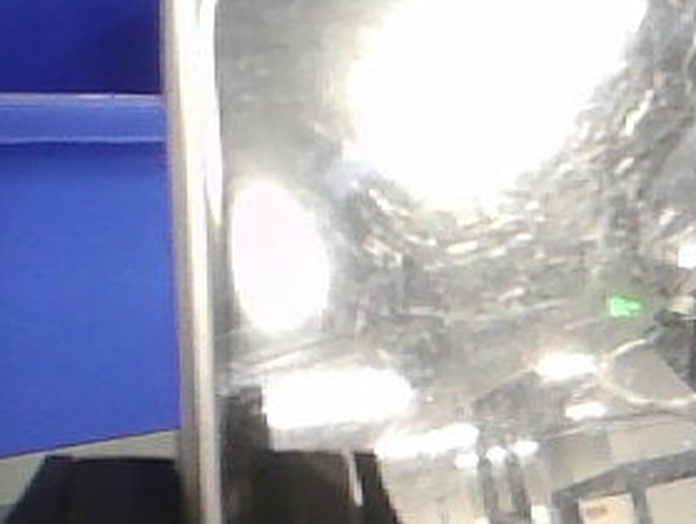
am i right that point [482, 310] is further from camera than point [170, 81]
Return a boolean.
true
Figure out whether point [567, 21] or point [163, 442] is nearer the camera.
point [567, 21]
Assess if point [674, 18] is at a larger distance from the camera than point [160, 447]. Return a boolean.
false
Looking at this photo, what's the depth of point [88, 135]?
0.455m
If you stretched a string from point [674, 18] straight to point [567, 21], how long would it be?
0.016m
